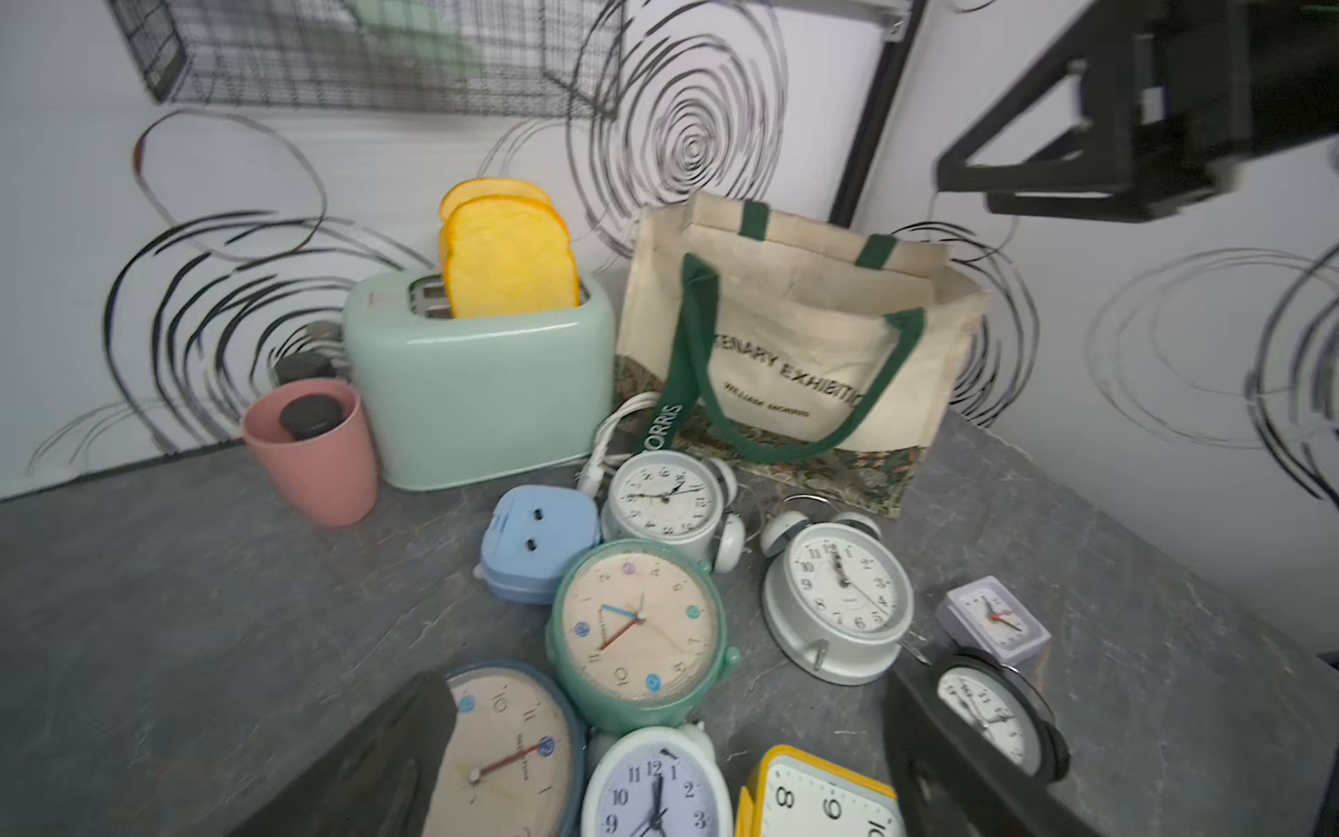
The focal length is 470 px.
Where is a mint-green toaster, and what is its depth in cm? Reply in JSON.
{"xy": [490, 393], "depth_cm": 40.3}
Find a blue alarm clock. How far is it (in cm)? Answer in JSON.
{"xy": [546, 518], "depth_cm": 40.0}
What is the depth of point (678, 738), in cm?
28.9
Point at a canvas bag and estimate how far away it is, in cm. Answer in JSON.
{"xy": [797, 329], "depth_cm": 36.1}
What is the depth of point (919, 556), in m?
0.469
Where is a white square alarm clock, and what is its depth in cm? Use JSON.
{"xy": [983, 617], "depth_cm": 40.0}
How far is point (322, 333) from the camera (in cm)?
50.5
